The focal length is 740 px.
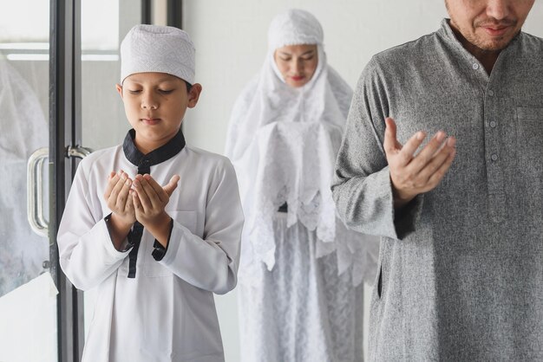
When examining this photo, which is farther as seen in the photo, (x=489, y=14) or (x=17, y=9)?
(x=17, y=9)

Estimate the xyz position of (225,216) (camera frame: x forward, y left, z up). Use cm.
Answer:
(157, 10, -8)

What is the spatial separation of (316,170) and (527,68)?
1.44 metres

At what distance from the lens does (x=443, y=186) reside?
4.28 ft

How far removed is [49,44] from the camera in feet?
6.99

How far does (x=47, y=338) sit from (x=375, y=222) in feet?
4.15

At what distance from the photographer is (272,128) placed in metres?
2.77

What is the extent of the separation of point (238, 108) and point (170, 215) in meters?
1.48

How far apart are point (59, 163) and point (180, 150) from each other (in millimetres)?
728

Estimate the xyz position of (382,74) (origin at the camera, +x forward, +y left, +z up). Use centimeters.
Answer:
(138, -21, 20)

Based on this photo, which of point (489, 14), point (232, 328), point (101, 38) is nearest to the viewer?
point (489, 14)

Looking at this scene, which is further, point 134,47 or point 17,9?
point 17,9

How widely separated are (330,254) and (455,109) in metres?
1.52

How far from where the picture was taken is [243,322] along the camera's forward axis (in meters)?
2.86

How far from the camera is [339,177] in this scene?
4.69ft

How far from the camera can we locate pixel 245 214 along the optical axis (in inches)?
113

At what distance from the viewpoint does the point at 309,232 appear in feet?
9.00

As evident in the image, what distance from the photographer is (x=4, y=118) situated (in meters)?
1.81

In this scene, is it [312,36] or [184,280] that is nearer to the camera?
[184,280]

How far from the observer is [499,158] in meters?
1.29

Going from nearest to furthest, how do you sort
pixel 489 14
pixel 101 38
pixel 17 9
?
1. pixel 489 14
2. pixel 17 9
3. pixel 101 38

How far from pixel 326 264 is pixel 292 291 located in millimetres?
163

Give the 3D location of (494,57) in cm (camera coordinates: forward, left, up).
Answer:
(139, -42, 23)
